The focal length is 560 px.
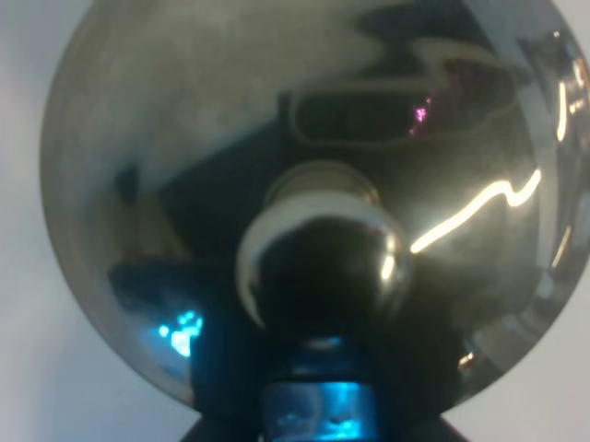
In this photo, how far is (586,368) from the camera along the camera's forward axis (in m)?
0.281

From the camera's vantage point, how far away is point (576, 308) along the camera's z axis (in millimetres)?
269

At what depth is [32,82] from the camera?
0.256m

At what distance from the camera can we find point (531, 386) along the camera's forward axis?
288 millimetres

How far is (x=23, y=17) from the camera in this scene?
0.246m

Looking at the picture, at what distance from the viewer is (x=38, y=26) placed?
0.247m

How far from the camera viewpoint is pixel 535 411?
0.293 metres

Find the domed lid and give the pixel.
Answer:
[185, 138]
